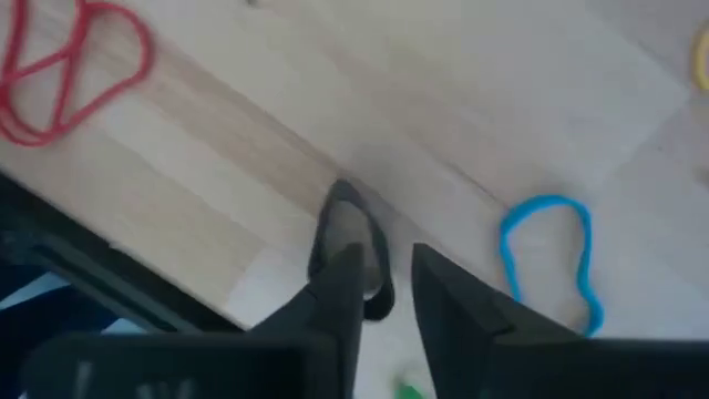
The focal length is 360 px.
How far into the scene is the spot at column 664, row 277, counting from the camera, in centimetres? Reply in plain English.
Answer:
The spot at column 664, row 277 sits about 14.0 cm away.
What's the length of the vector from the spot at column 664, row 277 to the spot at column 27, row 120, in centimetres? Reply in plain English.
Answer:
Somewhere around 26.4 cm.
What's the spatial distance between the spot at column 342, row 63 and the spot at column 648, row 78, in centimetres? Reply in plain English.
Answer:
Somewhere around 10.3 cm.
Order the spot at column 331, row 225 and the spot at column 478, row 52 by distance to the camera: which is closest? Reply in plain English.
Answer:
That's the spot at column 478, row 52.
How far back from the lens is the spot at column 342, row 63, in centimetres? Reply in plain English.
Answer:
I'd say 12.7 cm.
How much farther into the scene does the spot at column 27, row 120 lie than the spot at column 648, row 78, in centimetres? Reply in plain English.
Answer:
My estimate is 2.8 cm.
